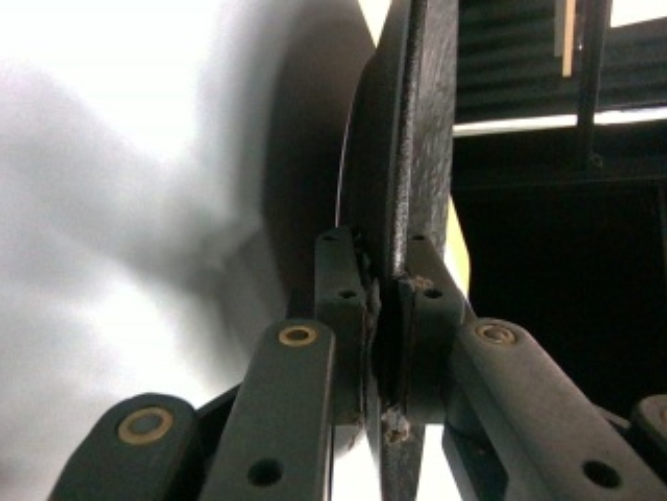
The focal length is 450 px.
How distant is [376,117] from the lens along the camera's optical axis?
113 mm

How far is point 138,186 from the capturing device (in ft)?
0.316

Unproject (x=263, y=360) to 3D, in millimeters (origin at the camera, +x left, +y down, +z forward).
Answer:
(10, 16, 67)

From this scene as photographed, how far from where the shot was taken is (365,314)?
86 millimetres

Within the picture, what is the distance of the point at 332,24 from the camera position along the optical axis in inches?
7.07

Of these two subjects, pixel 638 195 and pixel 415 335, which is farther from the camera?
pixel 638 195

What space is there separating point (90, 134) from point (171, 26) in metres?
0.036

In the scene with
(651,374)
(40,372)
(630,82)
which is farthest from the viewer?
(630,82)

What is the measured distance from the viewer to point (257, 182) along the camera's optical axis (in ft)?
0.445

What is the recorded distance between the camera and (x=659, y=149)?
1259mm

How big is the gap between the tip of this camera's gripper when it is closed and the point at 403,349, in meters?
0.032

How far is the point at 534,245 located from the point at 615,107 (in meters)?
1.135

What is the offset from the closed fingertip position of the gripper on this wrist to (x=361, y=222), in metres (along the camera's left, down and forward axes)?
(0.000, -0.015, 0.010)

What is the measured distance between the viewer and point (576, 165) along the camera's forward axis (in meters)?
1.326

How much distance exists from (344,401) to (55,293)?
0.185 ft

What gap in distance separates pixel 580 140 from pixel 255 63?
1367 millimetres

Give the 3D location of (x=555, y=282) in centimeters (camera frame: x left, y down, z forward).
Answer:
(-62.5, 9.1, 127.9)

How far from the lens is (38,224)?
0.077 m

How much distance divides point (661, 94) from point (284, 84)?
2.374 metres

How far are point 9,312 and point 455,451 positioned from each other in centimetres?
7.7

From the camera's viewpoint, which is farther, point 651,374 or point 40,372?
point 651,374

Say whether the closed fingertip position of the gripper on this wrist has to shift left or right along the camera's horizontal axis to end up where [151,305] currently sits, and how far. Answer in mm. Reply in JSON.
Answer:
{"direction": "left", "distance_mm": 49}

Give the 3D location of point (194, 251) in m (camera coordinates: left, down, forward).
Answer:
(0.035, 0.000, 0.112)

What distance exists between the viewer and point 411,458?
0.095m

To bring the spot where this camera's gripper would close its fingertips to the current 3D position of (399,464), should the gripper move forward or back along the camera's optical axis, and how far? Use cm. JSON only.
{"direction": "back", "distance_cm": 2.2}

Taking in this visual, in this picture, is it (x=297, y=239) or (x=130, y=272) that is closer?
(x=130, y=272)

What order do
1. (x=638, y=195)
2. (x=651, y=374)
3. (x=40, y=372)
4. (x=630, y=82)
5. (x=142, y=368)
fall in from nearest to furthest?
(x=40, y=372) → (x=142, y=368) → (x=651, y=374) → (x=638, y=195) → (x=630, y=82)
